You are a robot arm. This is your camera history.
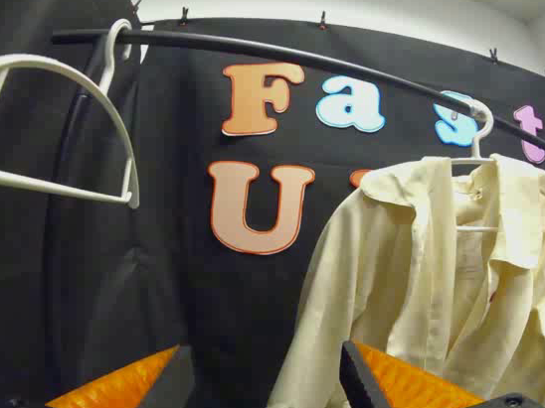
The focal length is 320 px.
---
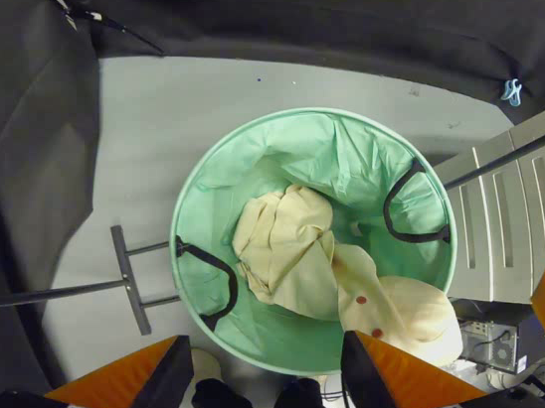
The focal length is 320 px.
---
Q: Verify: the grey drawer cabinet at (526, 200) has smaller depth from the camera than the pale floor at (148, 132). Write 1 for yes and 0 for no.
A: 1
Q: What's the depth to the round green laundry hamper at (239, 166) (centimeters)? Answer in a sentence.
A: I'd estimate 48.0 cm.
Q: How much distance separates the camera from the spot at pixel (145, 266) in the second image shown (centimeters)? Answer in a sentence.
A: It's roughly 84.5 cm from the lens.
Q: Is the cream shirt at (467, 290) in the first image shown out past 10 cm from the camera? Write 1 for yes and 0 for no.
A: 1
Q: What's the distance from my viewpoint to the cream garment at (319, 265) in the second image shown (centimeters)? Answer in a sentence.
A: Its depth is about 58.7 cm.
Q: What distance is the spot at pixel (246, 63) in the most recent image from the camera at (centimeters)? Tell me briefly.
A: Maybe 106.0 cm.
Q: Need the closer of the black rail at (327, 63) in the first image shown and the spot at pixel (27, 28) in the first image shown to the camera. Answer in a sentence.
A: Pretty sure it's the black rail at (327, 63) in the first image shown.
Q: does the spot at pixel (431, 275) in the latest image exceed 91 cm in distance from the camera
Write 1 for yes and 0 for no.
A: 0
